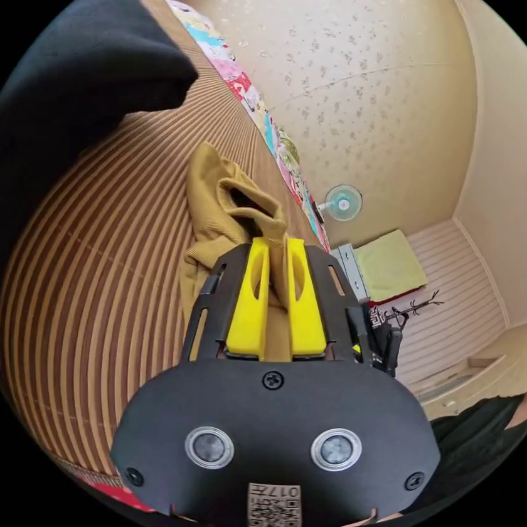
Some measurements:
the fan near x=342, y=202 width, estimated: 51cm
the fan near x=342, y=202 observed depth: 237cm
